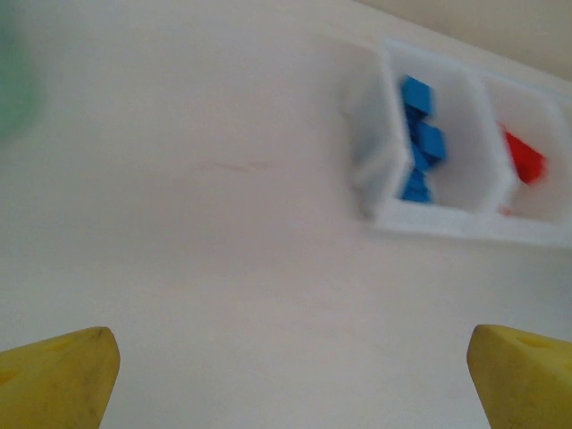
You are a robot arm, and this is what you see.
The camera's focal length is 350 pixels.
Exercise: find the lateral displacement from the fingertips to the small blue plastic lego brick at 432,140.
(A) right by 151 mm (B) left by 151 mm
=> A
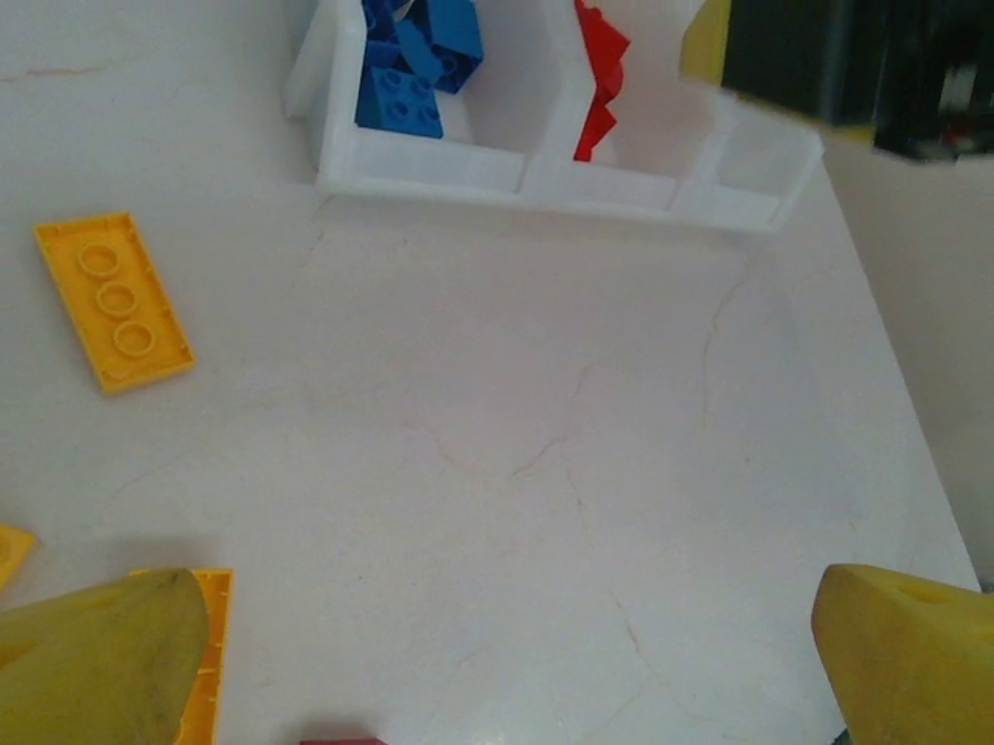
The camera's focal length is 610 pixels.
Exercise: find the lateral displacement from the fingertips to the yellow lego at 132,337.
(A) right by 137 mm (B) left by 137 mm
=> B
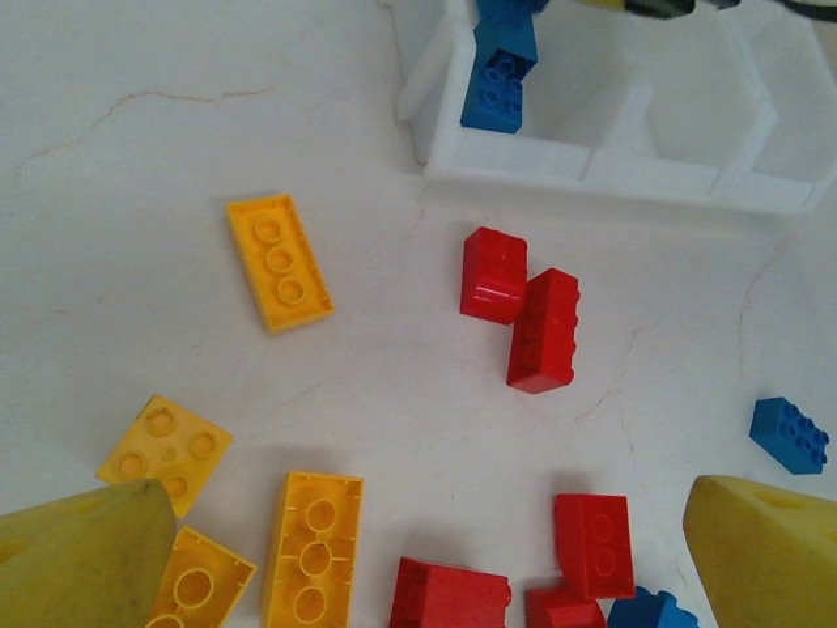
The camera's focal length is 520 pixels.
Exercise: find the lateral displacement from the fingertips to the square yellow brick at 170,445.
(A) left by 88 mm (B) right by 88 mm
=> A
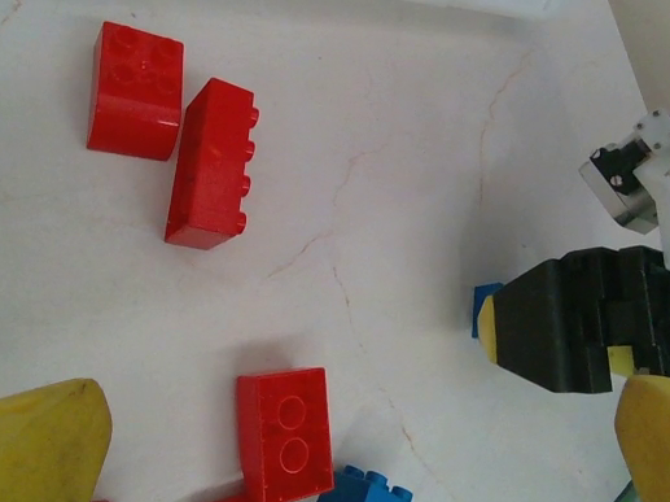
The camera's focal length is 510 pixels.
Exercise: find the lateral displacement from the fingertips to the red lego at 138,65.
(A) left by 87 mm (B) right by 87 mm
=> A
